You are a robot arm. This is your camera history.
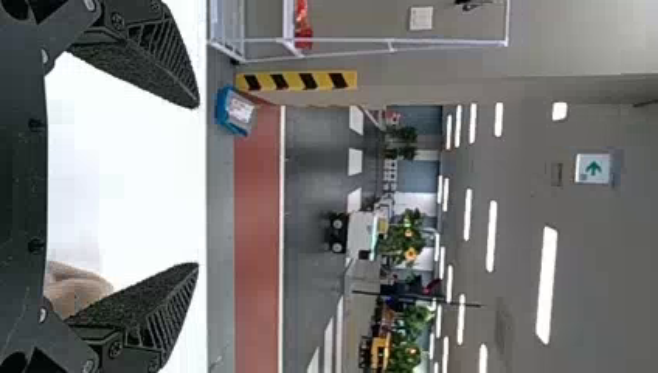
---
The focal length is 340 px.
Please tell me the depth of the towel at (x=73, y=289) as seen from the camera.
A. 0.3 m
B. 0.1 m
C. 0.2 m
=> A
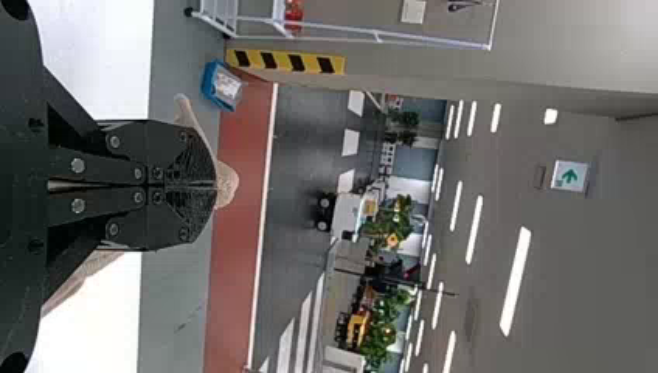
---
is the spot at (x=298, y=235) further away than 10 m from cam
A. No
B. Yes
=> A
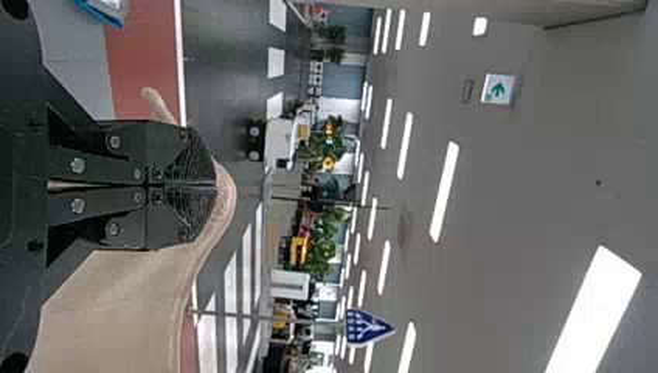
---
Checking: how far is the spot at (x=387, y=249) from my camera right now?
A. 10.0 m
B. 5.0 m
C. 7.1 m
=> C
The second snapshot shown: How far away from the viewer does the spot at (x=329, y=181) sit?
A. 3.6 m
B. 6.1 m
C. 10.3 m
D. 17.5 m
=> B
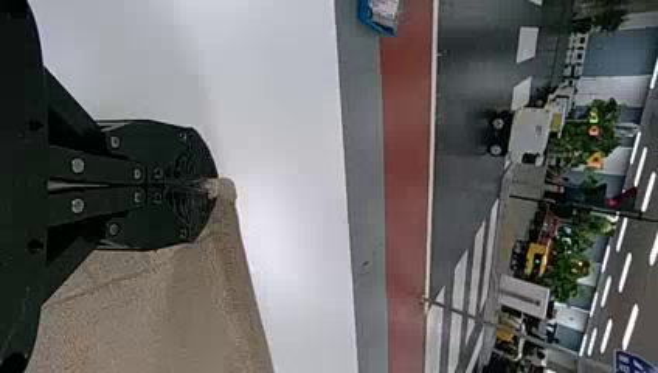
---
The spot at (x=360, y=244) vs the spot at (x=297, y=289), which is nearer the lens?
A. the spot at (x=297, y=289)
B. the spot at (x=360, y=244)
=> A
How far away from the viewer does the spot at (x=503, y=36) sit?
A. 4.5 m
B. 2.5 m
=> A
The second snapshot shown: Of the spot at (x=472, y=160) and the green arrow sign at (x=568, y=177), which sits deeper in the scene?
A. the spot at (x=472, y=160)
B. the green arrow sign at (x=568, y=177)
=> A
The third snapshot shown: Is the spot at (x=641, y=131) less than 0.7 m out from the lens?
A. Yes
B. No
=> B
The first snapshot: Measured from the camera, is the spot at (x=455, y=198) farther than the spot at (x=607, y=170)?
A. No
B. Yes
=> B
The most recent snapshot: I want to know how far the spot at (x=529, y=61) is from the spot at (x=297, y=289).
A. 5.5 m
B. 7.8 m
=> B
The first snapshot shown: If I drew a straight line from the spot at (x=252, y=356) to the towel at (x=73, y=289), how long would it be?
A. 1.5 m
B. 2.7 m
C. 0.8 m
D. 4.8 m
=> B
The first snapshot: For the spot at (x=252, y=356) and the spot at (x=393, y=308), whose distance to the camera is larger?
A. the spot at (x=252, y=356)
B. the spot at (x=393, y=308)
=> B
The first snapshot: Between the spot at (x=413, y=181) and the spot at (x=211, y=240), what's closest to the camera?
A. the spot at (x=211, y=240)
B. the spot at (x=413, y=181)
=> A
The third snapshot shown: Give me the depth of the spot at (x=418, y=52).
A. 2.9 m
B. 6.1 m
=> B
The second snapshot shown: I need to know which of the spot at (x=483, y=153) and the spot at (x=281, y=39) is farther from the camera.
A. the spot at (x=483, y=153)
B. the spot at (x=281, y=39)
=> A
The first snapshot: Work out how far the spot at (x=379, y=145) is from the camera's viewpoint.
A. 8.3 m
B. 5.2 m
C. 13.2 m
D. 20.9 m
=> C
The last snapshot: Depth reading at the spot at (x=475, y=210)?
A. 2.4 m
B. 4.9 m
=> B
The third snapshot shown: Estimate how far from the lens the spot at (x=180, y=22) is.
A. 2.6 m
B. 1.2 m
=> A
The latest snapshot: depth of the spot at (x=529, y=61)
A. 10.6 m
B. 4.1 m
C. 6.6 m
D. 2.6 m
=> C
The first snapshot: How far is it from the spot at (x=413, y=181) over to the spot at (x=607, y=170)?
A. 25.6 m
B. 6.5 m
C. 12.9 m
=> C
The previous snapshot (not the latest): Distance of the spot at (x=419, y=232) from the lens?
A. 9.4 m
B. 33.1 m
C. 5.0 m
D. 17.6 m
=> C
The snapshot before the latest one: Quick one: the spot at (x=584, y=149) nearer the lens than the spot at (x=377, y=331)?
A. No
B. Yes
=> B
